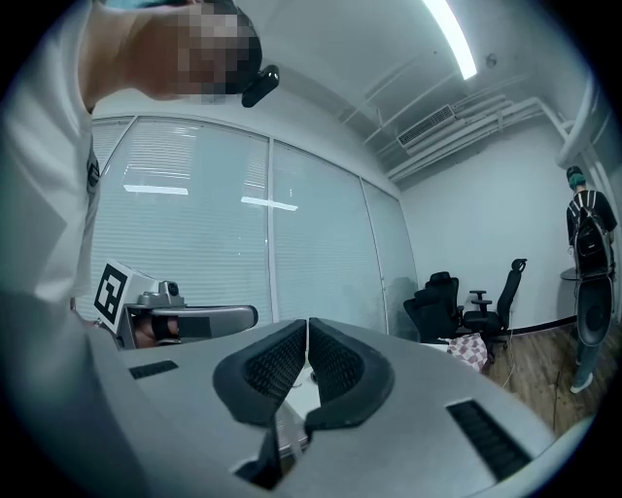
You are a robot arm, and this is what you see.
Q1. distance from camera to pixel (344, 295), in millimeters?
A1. Approximately 1063 millimeters

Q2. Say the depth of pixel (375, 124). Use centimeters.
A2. Approximately 182.9 centimeters

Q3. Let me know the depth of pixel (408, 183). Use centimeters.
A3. Approximately 231.5 centimeters

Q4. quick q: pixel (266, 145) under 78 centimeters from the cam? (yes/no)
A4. No

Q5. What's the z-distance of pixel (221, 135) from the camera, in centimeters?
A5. Approximately 82.0 centimeters

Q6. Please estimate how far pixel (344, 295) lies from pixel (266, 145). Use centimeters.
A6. Approximately 132.8 centimeters

